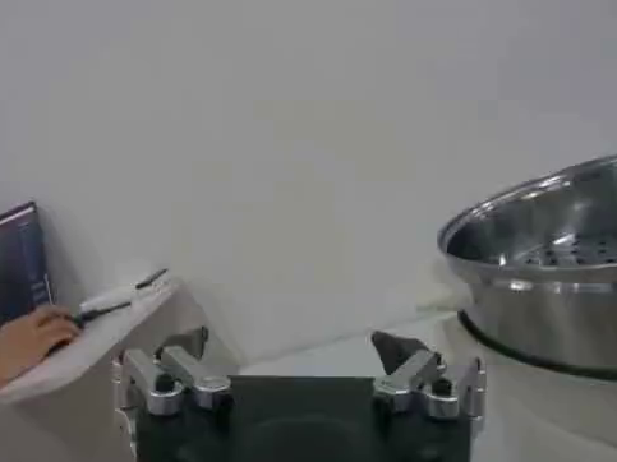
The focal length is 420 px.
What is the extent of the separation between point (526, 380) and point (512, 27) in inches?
20.79

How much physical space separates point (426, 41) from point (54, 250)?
2.645 ft

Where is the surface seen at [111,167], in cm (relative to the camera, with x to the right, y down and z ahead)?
(-38.2, -12.3, 78.4)

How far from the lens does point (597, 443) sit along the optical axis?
1.006ft

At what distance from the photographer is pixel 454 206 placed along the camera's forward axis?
27.84 inches

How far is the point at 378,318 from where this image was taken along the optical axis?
767 mm

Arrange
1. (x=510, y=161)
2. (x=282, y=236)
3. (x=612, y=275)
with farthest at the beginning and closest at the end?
(x=282, y=236)
(x=510, y=161)
(x=612, y=275)

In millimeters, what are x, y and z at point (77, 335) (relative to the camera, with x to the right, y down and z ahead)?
(-360, 162, 623)

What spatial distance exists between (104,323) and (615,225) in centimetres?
68.5

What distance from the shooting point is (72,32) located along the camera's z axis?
0.740 metres

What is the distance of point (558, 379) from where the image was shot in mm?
293

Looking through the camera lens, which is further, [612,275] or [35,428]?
[35,428]

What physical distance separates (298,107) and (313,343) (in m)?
0.429

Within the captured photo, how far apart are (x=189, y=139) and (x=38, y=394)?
18.43 inches

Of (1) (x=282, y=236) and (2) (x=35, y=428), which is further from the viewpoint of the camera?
(2) (x=35, y=428)

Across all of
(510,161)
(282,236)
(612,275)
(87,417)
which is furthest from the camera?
(87,417)

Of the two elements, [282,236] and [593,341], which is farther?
[282,236]

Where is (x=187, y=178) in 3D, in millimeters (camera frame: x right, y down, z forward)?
(-226, -98, 765)

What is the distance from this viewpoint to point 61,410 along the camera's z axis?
91.7 centimetres

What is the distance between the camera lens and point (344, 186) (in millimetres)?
726

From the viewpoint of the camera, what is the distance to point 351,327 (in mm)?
778

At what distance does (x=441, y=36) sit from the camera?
652 mm

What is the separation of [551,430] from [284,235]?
0.502m
